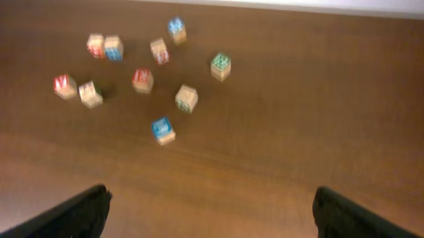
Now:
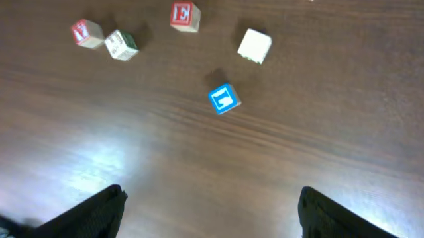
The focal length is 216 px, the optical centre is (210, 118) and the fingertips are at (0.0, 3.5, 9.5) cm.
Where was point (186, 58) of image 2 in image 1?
[139, 106]
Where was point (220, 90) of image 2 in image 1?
[160, 121]
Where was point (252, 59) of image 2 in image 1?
[184, 108]
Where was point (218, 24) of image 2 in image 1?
[165, 89]
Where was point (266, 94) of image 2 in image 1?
[194, 130]
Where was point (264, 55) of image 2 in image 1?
[192, 106]
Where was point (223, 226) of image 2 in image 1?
out of view
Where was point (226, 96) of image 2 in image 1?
[163, 124]
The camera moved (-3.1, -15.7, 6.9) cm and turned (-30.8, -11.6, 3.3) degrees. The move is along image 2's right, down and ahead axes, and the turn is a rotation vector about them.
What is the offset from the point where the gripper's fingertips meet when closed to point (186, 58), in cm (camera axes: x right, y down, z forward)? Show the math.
Match in image 1: (139, 106)
Lens distortion: small
Without the rotation = (139, 106) rotated by (30.8, 11.6, -3.3) degrees = (173, -20)
Disparity in y = -20 - 58 = -78 px
Pixels from centre = -20 - 118 = -138 px
Depth = (focal length * move down - pixels from centre * move ahead) / disparity = (216 * (-15.7) - (-138) * 6.9) / (-78) = (-3391.2 - (-952.2)) / (-78) = -2439 / (-78) = 31.3 cm
Right of the camera = (x - centre x) * depth / focal length = (186 - 210) * 31.3 / 216 = -3.5 cm
Down from the camera = (y - centre y) * depth / focal length = (58 - 118) * 31.3 / 216 = -8.7 cm
From the fingertips = (right, down, depth) - fingertips = (-3.5, -8.7, 31.3) - (0.0, 3.5, 9.5) = (-3.5, -12.2, 21.8) cm
Between the fingers? no
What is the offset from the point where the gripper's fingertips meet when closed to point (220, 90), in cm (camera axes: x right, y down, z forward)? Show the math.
Match in image 1: (160, 121)
Lens distortion: small
Without the rotation = (160, 121) rotated by (30.8, 11.6, -3.3) degrees = (198, -3)
Disparity in y = -3 - 90 = -93 px
Pixels from centre = -3 - 118 = -121 px
Depth = (focal length * move down - pixels from centre * move ahead) / disparity = (216 * (-15.7) - (-121) * 6.9) / (-93) = (-3391.2 - (-834.9)) / (-93) = -2556.3 / (-93) = 27.5 cm
Right of the camera = (x - centre x) * depth / focal length = (220 - 210) * 27.5 / 216 = 1.3 cm
Down from the camera = (y - centre y) * depth / focal length = (90 - 118) * 27.5 / 216 = -3.6 cm
From the fingertips = (right, down, depth) - fingertips = (1.3, -3.6, 27.5) - (0.0, 3.5, 9.5) = (1.3, -7.1, 18.0) cm
Between the fingers? no
